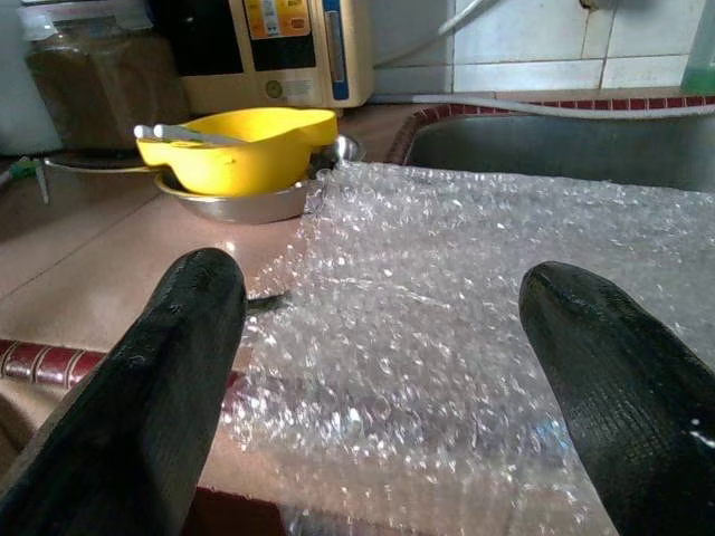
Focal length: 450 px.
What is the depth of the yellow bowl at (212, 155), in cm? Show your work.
True size ≈ 13.3 cm
Opposite edges: (145, 162), (329, 144)
Size in the image = √((329 - 145)² + (162 - 144)²) = 185 px
Depth = focal length · true size / size in the image = 450 · 13.3 / 185 = 32.4 cm
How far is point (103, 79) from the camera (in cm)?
43.9
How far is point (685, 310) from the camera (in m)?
0.17
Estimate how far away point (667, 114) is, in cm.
49.5
